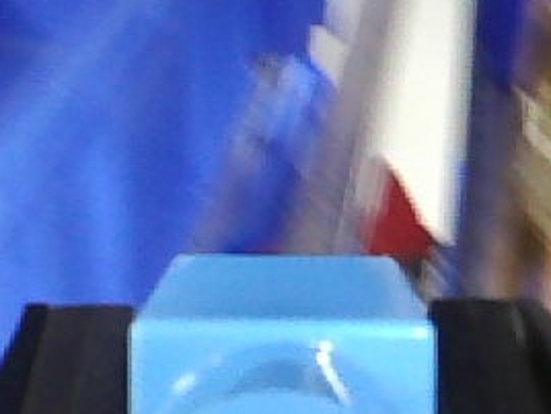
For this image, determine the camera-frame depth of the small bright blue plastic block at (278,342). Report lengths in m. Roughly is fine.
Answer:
About 0.10 m from the camera.
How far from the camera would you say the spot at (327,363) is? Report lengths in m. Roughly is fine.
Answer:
About 0.10 m from the camera.
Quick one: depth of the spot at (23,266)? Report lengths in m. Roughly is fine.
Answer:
The spot at (23,266) sits about 0.31 m away.
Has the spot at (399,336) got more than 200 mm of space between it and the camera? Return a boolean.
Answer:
False
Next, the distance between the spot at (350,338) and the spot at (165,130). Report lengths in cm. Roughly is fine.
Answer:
They're about 35 cm apart.
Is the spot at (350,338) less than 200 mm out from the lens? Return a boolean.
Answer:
True
